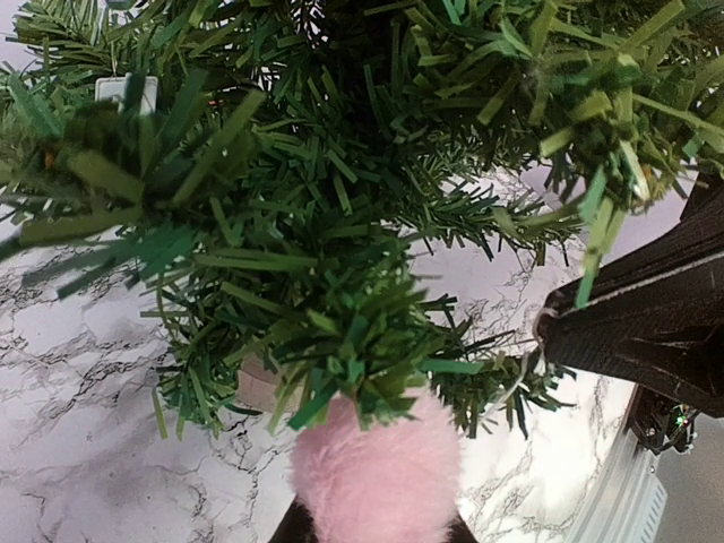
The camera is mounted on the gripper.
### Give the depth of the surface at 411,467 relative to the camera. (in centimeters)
about 6.4 cm

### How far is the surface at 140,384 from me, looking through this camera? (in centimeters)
about 20.8 cm

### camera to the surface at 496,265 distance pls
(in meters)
about 0.419 m

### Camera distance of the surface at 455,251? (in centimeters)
about 40.5 cm

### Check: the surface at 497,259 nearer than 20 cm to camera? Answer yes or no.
no

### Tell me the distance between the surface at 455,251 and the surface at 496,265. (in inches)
about 2.2 in

